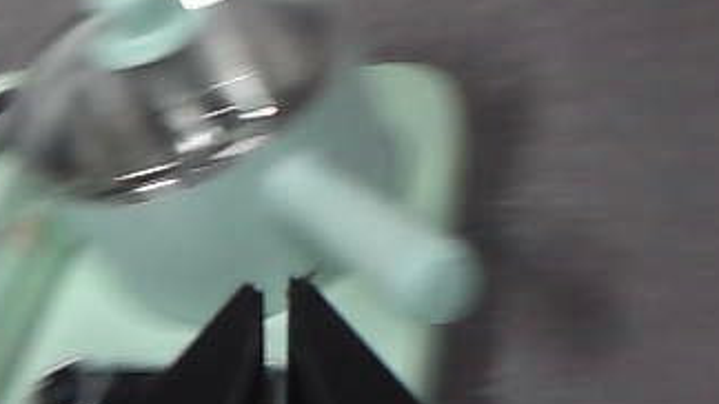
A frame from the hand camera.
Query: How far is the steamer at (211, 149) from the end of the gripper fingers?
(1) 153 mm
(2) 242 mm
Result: 2
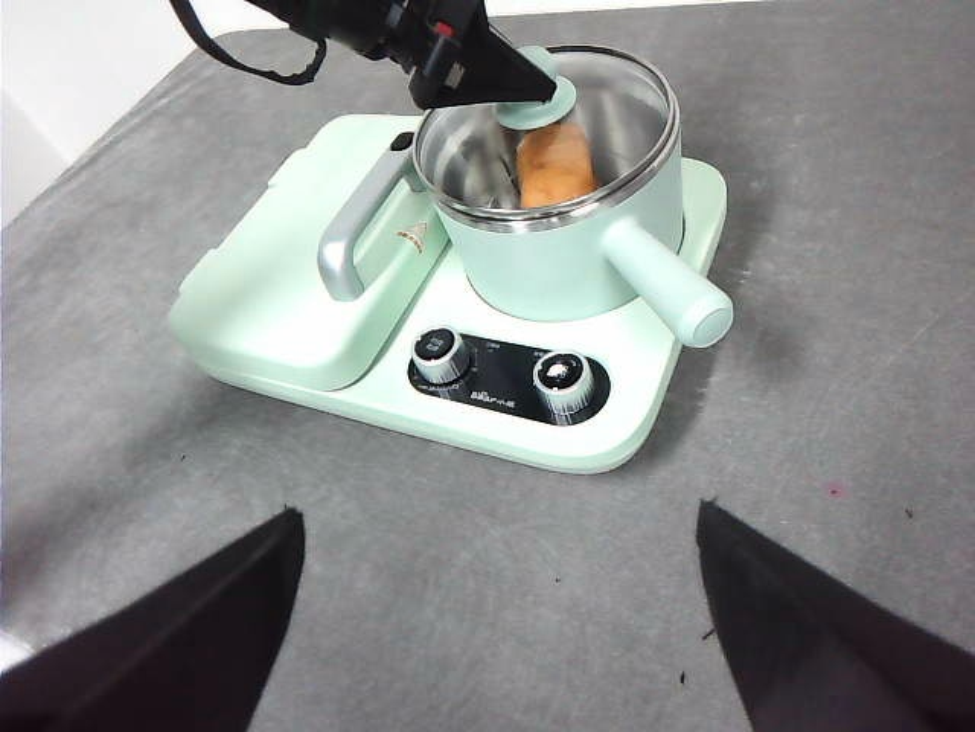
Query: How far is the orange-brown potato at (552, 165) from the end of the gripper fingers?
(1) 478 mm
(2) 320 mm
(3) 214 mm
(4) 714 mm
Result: 2
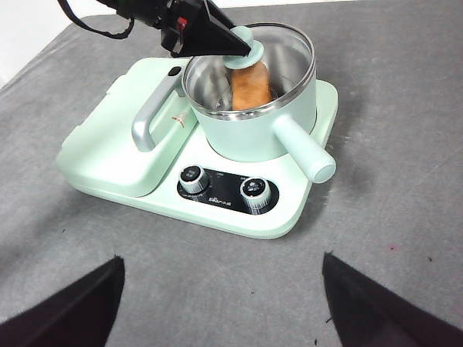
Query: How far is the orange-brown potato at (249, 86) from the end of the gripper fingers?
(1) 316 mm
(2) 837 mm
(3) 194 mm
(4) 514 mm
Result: 1
